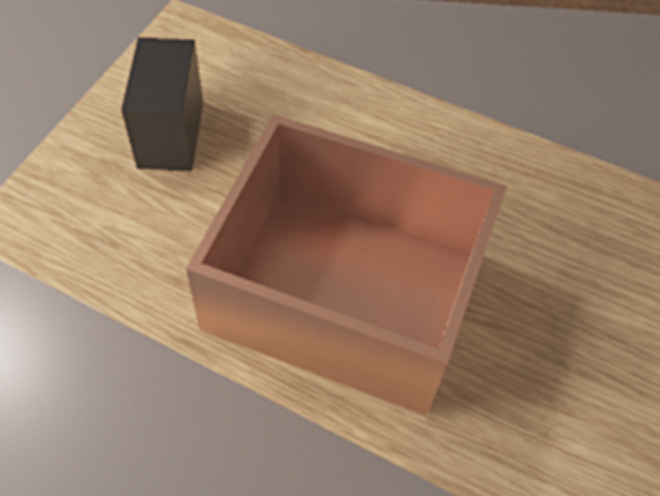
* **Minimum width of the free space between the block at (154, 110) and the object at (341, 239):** 7.5 centimetres
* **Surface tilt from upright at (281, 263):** 90 degrees
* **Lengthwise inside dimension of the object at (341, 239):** 17.3 centimetres
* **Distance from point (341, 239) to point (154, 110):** 18.8 centimetres
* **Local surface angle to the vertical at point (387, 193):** 0 degrees
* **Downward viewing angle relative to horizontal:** 57 degrees
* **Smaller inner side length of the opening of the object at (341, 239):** 13.9 centimetres
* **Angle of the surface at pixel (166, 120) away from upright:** 1 degree
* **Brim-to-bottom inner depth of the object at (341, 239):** 8.7 centimetres
